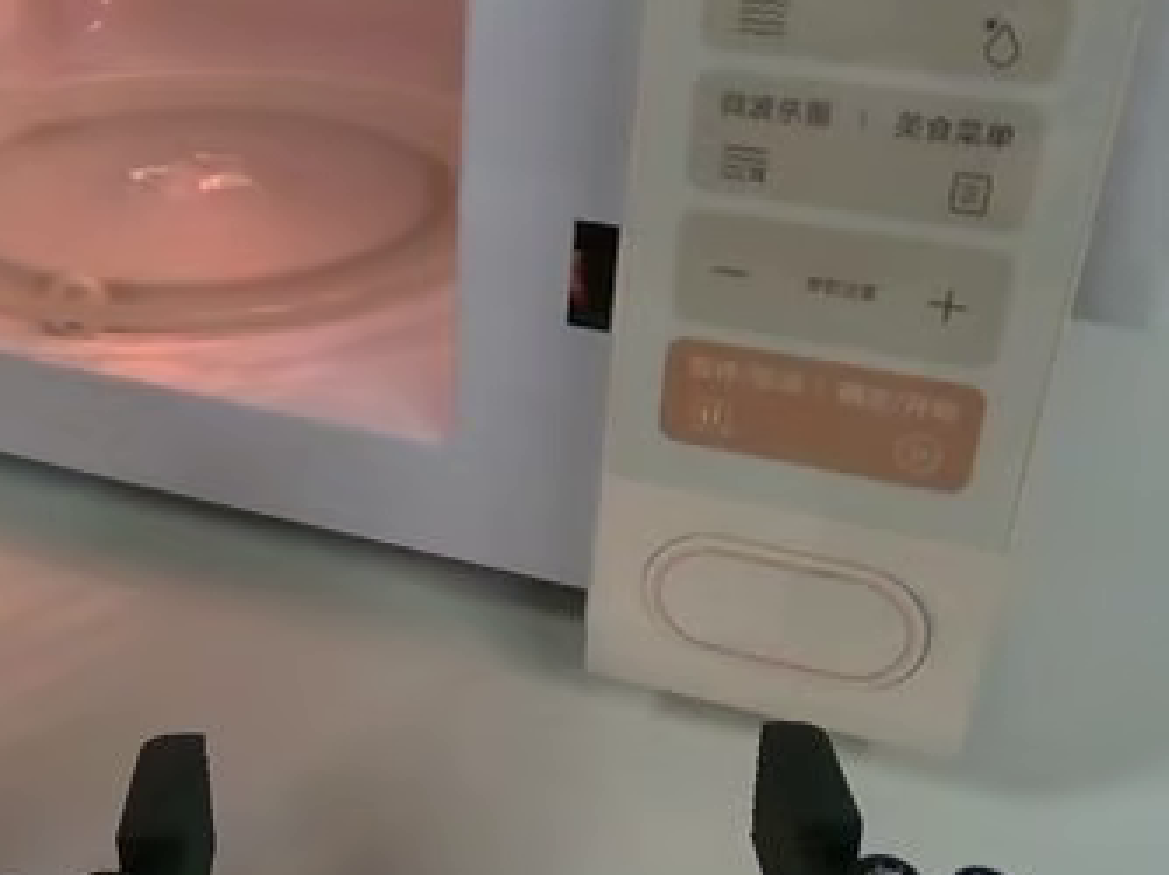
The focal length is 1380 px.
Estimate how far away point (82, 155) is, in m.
0.490
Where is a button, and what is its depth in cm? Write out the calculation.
Pixel: (820, 617)
Endpoints: (649, 581), (930, 640)
Apparent size = sqrt((930 - 649)**2 + (640 - 581)**2) = 287 px
Actual size ~ 5.7 cm
Depth = focal length * actual size / apparent size = 1380 * 5.7 / 287 = 27.4 cm
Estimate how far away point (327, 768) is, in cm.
29.8
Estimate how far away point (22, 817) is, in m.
0.283
